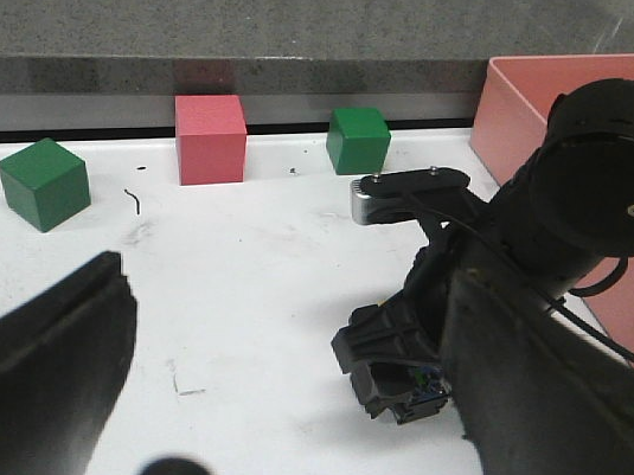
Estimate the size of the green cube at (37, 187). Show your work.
Physical size ≈ 7.2 cm
Opposite edges: (7, 203), (85, 164)
Apparent size = √((85 - 7)² + (203 - 164)²) = 87 px
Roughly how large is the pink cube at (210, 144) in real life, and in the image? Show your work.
Physical size ≈ 8.2 cm
Opposite edges: (209, 96), (212, 183)
Apparent size = √((212 - 209)² + (183 - 96)²) = 87 px
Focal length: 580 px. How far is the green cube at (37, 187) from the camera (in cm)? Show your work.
Distance = focal length × physical size / apparent size = 580 × 7.2 / 87 = 48.0 cm
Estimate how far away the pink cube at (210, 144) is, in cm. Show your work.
Distance = focal length × physical size / apparent size = 580 × 8.2 / 87 = 54.7 cm
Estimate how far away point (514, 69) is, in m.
0.61
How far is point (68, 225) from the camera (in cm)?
49.0
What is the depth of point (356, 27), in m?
0.63
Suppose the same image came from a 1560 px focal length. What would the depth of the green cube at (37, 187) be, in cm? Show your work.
Distance = focal length × physical size / apparent size = 1560 × 7.2 / 87 = 129.1 cm
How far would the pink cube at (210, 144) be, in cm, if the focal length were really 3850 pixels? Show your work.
Distance = focal length × physical size / apparent size = 3850 × 8.2 / 87 = 362.9 cm
